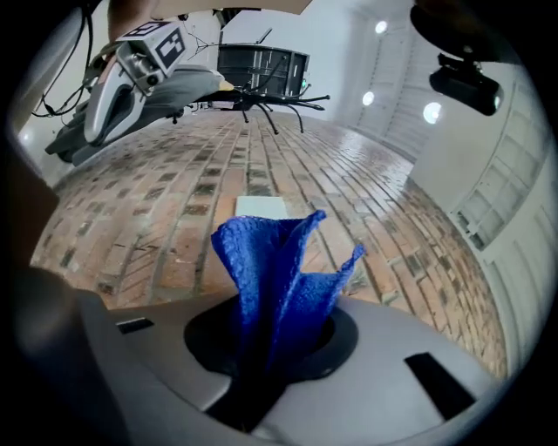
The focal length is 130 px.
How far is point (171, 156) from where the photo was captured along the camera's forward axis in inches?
14.47

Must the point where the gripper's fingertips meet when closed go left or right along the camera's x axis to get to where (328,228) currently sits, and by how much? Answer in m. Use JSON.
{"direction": "right", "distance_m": 0.097}

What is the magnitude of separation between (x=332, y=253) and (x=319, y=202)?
12.6 centimetres

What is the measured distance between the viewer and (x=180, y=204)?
219 mm

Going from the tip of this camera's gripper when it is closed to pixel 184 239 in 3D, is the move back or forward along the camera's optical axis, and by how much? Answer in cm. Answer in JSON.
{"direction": "forward", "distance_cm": 6.3}

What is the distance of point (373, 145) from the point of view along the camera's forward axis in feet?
4.777

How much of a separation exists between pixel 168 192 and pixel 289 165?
0.337 meters

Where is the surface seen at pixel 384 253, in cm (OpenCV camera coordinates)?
(19.9, 6.4, 20.6)

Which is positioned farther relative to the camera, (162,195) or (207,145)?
(207,145)

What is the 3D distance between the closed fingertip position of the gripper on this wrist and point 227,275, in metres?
0.072

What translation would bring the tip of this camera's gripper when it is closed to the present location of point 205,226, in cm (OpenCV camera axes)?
(-11.0, -4.3, 8.7)

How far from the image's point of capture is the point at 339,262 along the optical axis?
0.184 m

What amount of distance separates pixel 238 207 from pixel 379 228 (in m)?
0.301

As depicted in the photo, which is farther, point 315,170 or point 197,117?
point 197,117

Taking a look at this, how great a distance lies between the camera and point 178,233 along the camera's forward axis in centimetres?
17.5

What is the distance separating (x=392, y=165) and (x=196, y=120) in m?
1.801

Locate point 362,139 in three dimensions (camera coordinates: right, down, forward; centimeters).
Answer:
(116.5, -112.7, 148.8)

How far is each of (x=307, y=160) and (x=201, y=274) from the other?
0.468 metres

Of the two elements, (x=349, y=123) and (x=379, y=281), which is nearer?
(x=379, y=281)

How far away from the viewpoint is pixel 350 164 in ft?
1.719

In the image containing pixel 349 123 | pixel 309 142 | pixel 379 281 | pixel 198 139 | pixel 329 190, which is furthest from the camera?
pixel 349 123

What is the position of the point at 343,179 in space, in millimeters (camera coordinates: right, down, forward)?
(210, -135, 394)

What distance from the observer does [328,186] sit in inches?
13.38

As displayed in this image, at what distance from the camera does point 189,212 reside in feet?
0.685

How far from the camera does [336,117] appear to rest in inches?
139.58

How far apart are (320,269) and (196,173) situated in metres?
0.355

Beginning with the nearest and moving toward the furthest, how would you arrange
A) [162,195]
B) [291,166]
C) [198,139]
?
[162,195]
[291,166]
[198,139]
